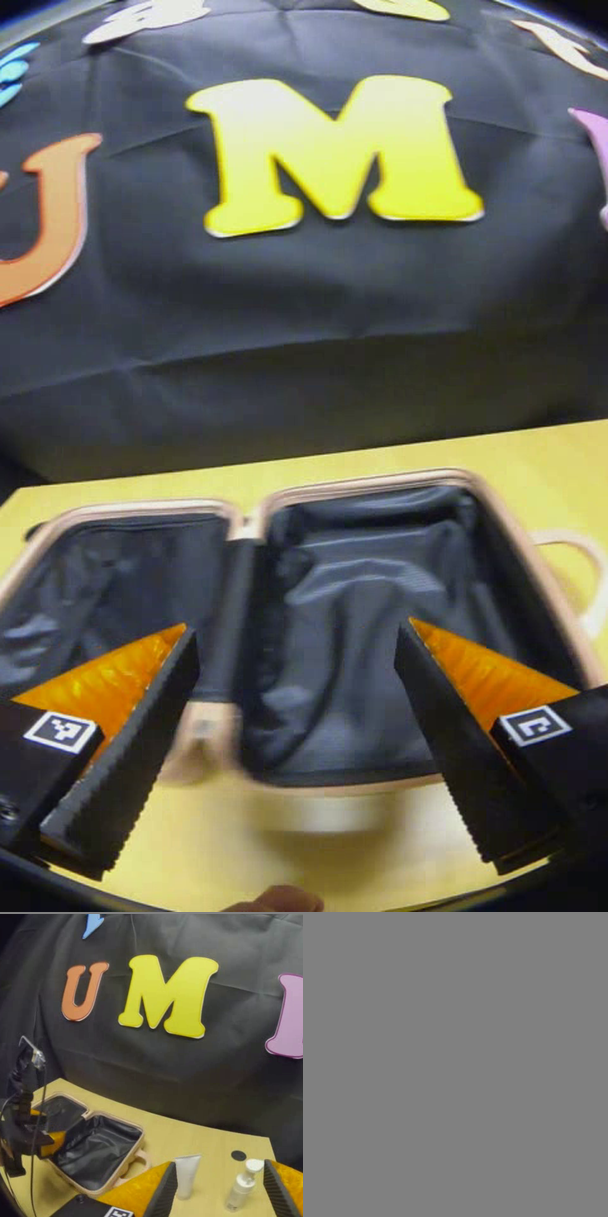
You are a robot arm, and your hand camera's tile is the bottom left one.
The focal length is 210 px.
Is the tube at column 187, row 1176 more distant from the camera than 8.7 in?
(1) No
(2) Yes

(2) Yes

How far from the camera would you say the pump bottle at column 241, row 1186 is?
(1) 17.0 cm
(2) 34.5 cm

(2) 34.5 cm

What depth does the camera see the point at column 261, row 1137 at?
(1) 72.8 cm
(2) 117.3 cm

(1) 72.8 cm

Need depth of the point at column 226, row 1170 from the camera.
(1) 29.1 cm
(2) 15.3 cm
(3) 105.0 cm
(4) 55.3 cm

(4) 55.3 cm

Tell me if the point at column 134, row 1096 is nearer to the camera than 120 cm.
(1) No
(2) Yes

(2) Yes

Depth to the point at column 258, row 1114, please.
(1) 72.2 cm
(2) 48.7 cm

(1) 72.2 cm

